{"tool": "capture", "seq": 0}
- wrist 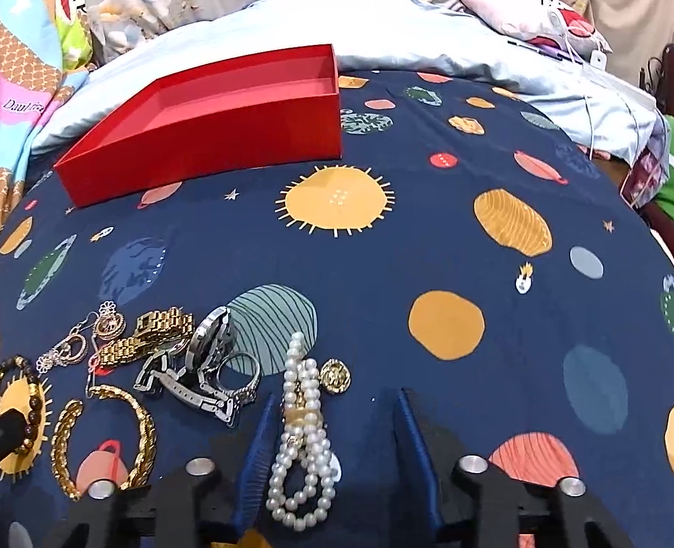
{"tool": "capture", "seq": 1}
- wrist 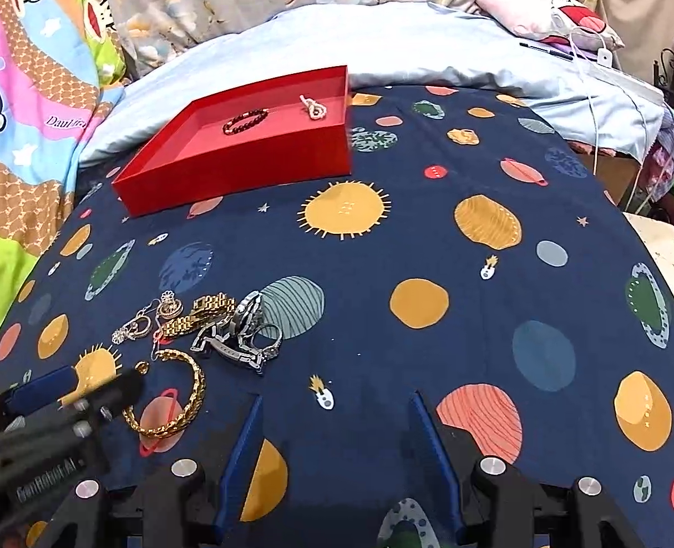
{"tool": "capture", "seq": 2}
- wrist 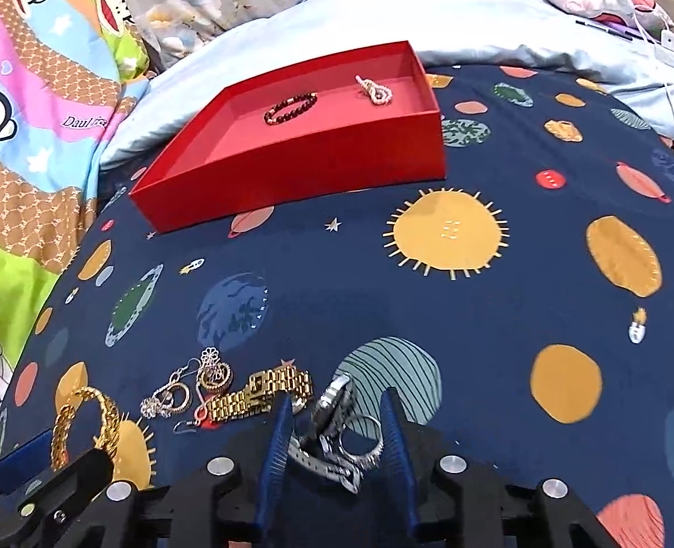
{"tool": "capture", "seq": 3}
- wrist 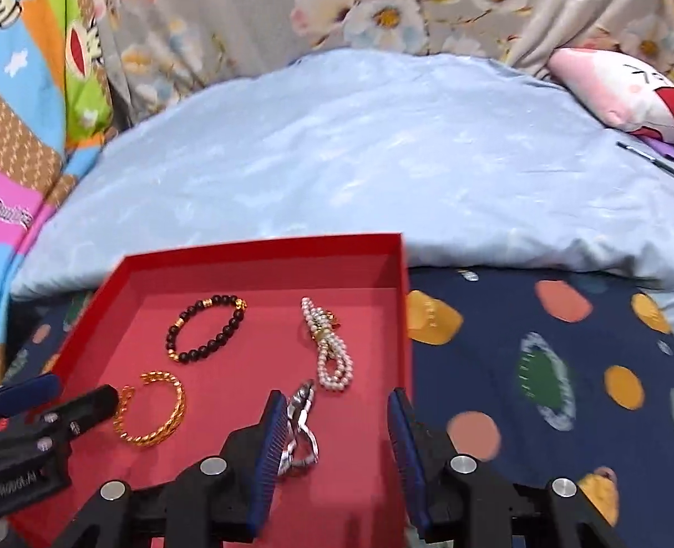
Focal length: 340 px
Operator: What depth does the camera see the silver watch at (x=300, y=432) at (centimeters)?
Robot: 17.3
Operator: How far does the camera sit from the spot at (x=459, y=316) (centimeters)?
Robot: 22.9
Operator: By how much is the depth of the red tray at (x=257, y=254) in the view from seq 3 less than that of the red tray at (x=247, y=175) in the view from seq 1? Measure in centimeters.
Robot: 4.5
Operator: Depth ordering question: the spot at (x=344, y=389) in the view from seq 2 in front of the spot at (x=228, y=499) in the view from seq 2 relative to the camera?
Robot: no
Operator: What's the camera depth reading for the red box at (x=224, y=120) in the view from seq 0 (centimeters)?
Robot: 21.0
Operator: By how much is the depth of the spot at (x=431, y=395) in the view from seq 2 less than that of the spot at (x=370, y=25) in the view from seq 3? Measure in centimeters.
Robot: 63.1
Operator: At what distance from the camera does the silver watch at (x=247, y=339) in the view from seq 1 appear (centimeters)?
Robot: 19.6
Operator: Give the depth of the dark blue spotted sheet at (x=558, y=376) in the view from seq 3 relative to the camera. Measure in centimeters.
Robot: 18.1
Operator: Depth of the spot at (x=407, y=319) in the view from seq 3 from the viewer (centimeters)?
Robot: 17.2
